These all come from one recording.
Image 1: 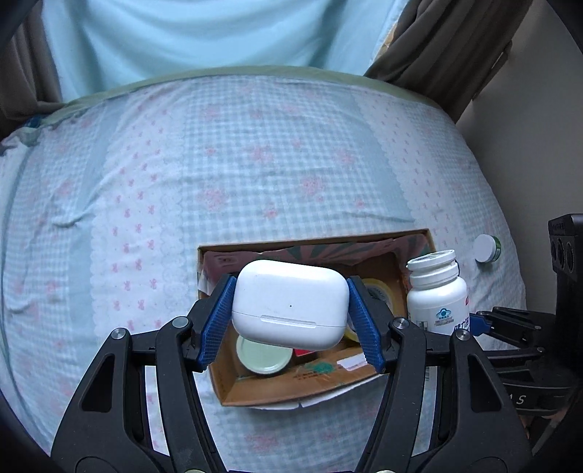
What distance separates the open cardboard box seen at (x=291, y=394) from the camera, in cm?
~17.7 cm.
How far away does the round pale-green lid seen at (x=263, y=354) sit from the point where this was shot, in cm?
~23.4 cm.
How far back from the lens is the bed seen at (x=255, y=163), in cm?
~38.1 cm.
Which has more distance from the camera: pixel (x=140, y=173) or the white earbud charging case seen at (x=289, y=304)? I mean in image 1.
Pixel (x=140, y=173).
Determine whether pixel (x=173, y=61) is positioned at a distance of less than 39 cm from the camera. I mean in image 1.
Nope.
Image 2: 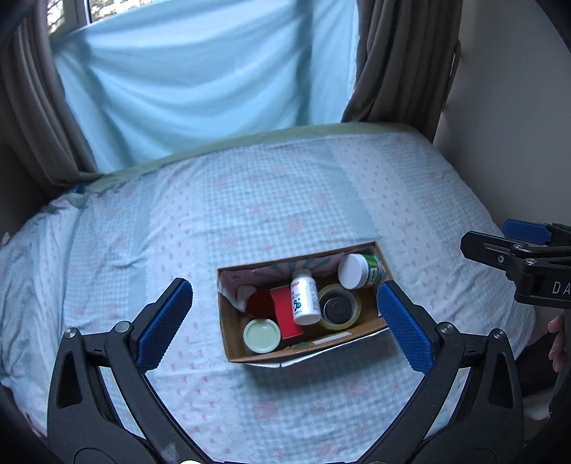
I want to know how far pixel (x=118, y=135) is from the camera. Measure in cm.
~75.5 cm.
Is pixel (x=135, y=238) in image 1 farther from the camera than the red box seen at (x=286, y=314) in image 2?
Nope.
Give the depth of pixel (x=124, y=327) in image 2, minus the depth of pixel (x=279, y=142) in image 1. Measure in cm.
-34.5 cm.
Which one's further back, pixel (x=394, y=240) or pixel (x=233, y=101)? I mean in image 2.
Pixel (x=233, y=101).
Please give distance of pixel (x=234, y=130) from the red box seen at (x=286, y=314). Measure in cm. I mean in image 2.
~84.5 cm.
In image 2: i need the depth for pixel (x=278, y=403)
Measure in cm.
~30.9 cm.
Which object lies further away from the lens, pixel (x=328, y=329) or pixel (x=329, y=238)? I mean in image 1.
Pixel (x=329, y=238).
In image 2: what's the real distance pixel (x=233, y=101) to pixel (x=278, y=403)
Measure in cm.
~102.1 cm.
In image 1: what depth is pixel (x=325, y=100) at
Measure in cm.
~49.0 cm.
